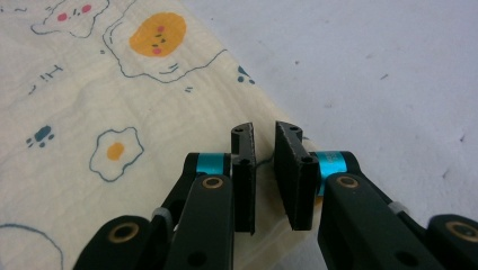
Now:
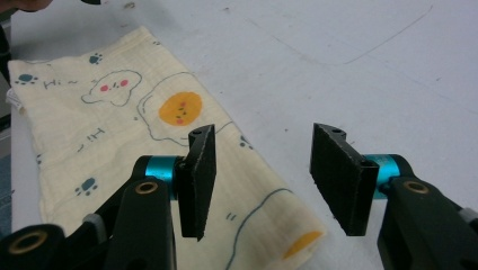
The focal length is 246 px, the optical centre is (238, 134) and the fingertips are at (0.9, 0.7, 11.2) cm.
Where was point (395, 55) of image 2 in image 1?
out of view
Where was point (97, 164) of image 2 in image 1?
[54, 109]
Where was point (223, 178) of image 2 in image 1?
[217, 123]
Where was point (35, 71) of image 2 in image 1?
out of view
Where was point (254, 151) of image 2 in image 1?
[256, 86]
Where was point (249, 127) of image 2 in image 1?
[250, 59]
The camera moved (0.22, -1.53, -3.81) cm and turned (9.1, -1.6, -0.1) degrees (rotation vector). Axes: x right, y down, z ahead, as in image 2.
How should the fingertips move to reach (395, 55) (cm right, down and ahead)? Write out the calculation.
Same point in image 1: out of view, so can't triangulate
Depth ≈ 20.0 cm
Right of the camera ≈ 12.9 cm
Down from the camera ≈ -6.5 cm
Offset = (right, down, depth) − fingertips = (12.9, -6.5, 20.0) − (0.9, 0.7, 11.2) = (12.0, -7.2, 8.8) cm
Between the fingers? no
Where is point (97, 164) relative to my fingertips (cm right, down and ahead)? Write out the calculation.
Same point in image 1: (54, 109)
Lens distortion: small
Without the rotation = (54, 109) rotated by (-9.1, 1.6, 0.1) degrees = (65, 148)
Parallax in x = 65 − 97 = -32 px
Pixels from centre = 65 − 238 = -173 px
Depth = (focal length × move right − pixels from centre × move ahead) / parallax = (246 × 0.22 − (-173) × (-3.81)) / (-32) = (54.12 − 659.13) / (-32) = -605.01 / (-32) = 18.9 cm
Right of the camera = (x − centre x) × depth / focal length = (97 − 238) × 18.9 / 246 = -10.8 cm
Down from the camera = (y − centre y) × depth / focal length = (164 − 134) × 18.9 / 246 = 2.3 cm
Offset = (right, down, depth) − fingertips = (-10.8, 2.3, 18.9) − (0.9, 0.7, 11.2) = (-11.7, 1.6, 7.7) cm
Between the fingers? no
